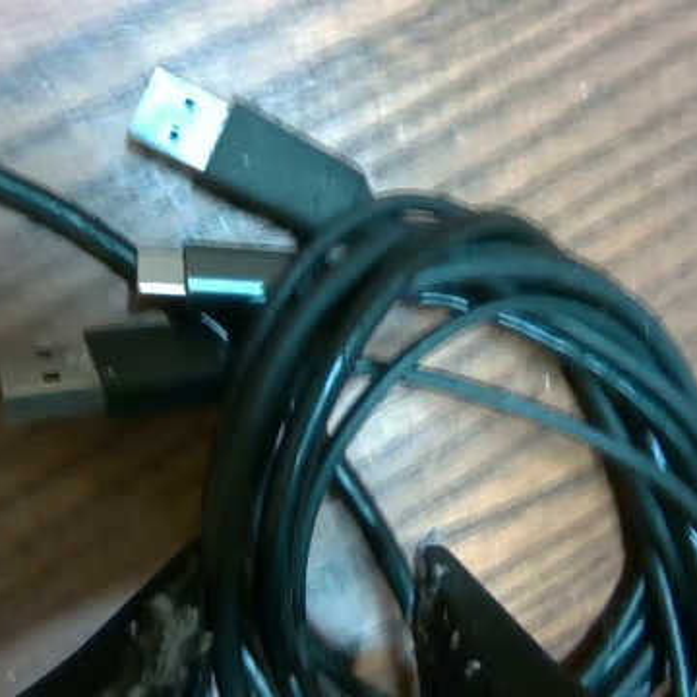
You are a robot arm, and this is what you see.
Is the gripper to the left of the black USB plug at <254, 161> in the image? No
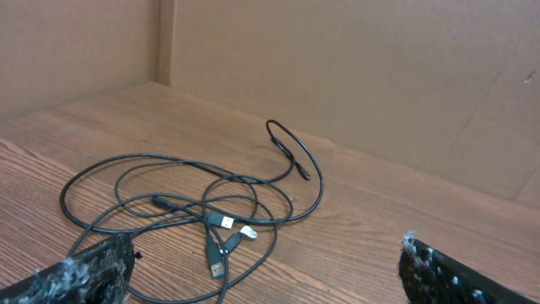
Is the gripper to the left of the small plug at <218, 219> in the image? No
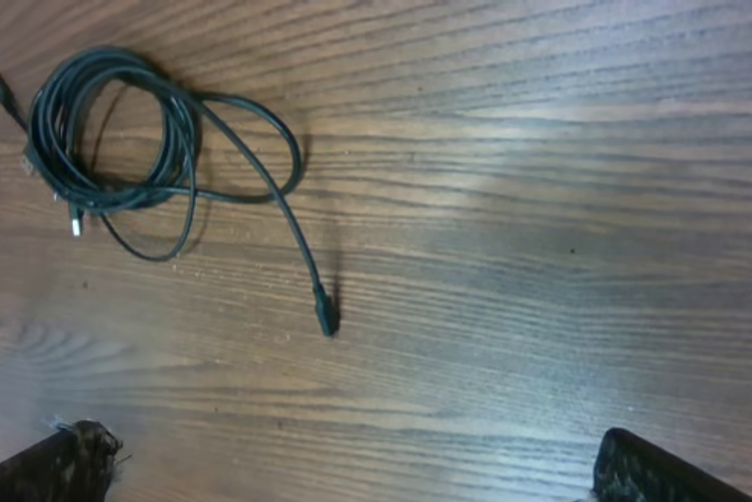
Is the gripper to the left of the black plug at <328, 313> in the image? No
